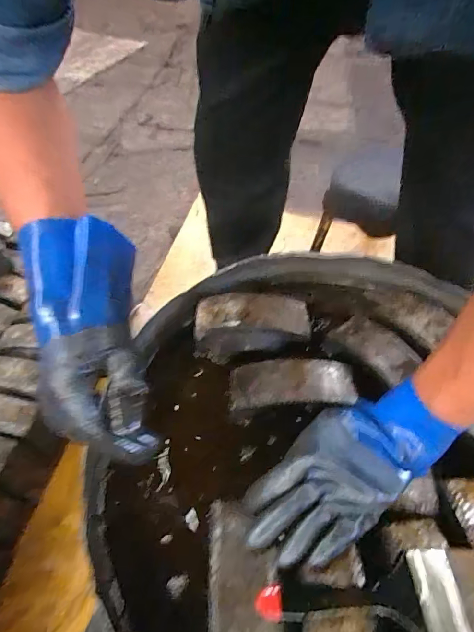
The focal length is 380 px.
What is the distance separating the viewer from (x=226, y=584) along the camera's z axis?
0.330 m

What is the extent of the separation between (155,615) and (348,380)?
1.120 ft

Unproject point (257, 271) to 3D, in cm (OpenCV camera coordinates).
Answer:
(3.4, -6.9, 60.3)

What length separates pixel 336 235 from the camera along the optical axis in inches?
51.91

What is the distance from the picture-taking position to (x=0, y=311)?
866 mm

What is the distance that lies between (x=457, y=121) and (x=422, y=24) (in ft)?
1.258

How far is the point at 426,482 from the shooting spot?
40.4 cm

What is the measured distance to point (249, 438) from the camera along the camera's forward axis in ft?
1.688

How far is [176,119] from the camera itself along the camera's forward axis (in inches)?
72.91

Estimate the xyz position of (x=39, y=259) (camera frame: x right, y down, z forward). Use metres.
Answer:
(-0.170, -0.048, 0.340)

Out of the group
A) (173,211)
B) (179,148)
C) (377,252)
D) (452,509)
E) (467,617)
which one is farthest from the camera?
(179,148)

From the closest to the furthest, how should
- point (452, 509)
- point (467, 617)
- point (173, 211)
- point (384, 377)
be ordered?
point (467, 617)
point (452, 509)
point (384, 377)
point (173, 211)

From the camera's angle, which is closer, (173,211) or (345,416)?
(345,416)

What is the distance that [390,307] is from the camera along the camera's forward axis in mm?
551

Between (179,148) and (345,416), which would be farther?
(179,148)

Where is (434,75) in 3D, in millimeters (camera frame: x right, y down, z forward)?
(298, -363, 576)

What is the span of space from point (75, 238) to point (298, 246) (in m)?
1.067

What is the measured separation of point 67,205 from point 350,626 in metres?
0.437

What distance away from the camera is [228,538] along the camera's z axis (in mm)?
357

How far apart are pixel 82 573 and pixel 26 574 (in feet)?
0.354

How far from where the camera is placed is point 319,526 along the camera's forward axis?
13.75 inches

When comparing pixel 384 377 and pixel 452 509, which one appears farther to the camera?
pixel 384 377

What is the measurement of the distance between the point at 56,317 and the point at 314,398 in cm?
29.5
